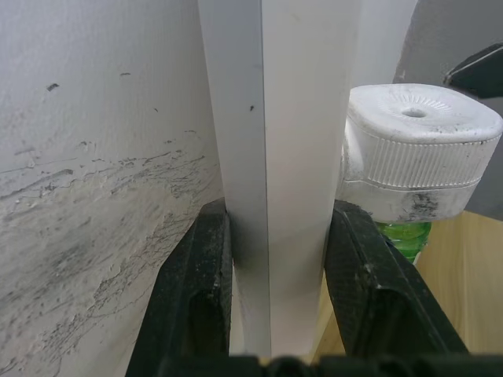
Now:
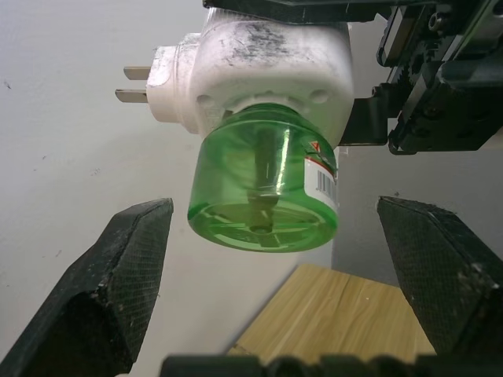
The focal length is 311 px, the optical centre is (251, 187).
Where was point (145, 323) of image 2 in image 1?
on the gripper
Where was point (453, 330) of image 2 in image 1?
on the gripper
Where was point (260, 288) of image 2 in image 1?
hidden
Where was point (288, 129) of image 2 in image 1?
moved
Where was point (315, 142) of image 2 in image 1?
moved
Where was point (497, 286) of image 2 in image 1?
on the gripper
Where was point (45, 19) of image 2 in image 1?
out of view
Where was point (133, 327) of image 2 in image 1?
on the gripper
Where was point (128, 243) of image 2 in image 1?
on the gripper
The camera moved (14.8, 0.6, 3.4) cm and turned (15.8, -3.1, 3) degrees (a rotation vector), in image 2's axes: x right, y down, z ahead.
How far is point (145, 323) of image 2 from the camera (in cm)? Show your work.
Same point in image 1: it moves with the camera, so can't triangulate
Depth by eye ≈ 7.7 cm
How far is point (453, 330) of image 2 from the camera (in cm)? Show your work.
Same point in image 1: it moves with the camera, so can't triangulate
Depth by eye ≈ 6.7 cm
